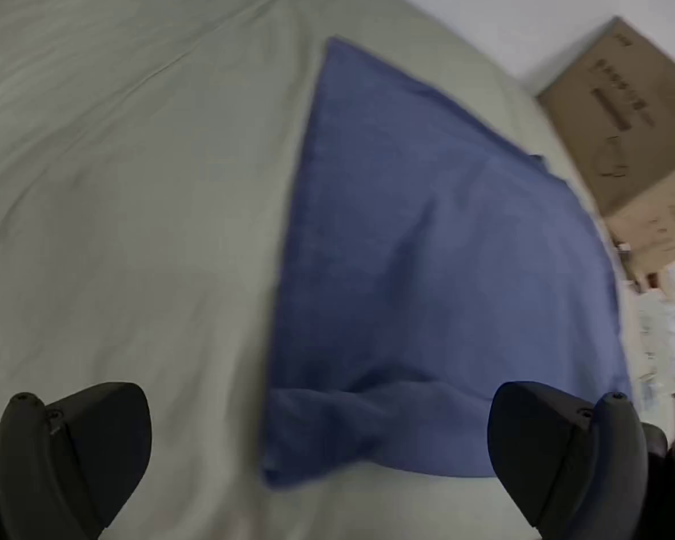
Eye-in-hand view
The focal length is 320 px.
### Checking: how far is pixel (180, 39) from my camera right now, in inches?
Approx. 8.3 in.

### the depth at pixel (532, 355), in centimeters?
Approx. 26.0 cm.

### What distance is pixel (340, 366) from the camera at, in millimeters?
Approx. 175 mm.

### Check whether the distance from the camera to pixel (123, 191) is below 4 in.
No.

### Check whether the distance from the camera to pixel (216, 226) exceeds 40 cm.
No.

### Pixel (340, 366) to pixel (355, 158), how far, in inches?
Approx. 6.3 in.

